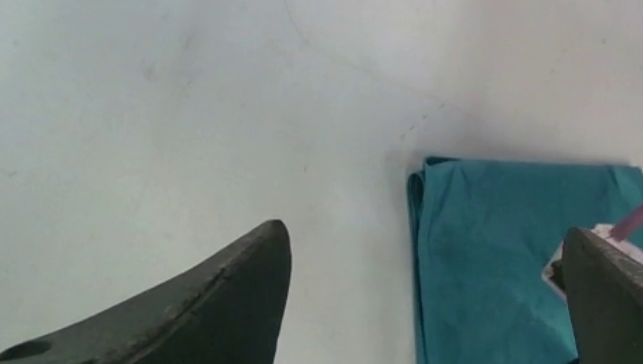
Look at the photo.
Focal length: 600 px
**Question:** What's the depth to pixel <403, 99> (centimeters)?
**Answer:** 43.7 centimeters or so.

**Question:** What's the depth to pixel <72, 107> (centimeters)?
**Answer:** Pixel <72, 107> sits about 36.0 centimeters away.

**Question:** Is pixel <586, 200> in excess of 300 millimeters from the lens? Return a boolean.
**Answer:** True

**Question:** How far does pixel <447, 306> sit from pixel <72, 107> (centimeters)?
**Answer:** It's about 26.3 centimeters.

